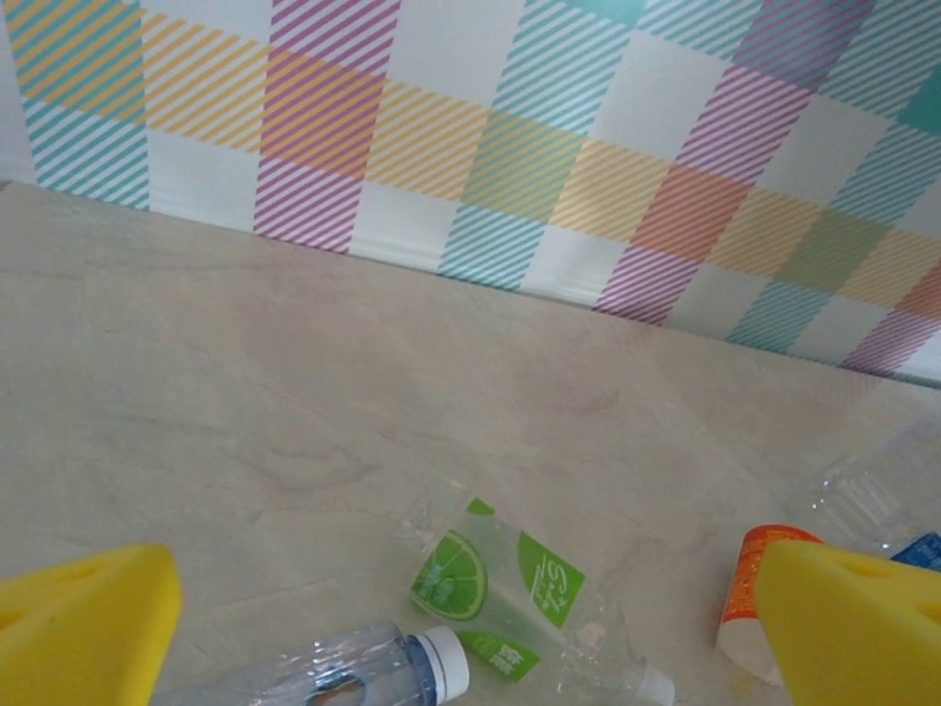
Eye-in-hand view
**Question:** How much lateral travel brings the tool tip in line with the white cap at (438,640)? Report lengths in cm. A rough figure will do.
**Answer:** 1 left

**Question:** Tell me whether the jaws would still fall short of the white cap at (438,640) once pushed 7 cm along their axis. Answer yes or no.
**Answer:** yes

